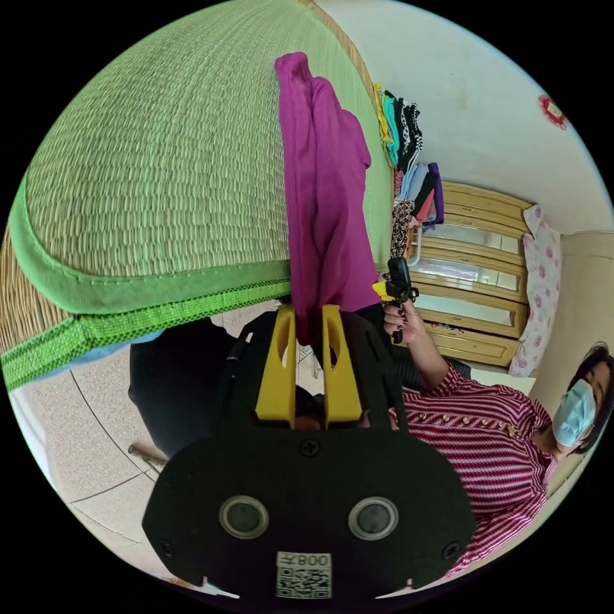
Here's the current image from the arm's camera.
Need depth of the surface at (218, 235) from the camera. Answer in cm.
Looks like 11.6 centimeters.

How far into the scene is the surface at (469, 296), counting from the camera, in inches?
Estimated at 70.4 inches.

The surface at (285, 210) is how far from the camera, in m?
Depth: 0.177 meters.

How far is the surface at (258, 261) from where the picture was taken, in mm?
Roughly 154 millimeters from the viewpoint.

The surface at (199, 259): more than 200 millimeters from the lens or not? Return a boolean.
False

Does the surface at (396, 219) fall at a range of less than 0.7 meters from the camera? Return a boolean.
False

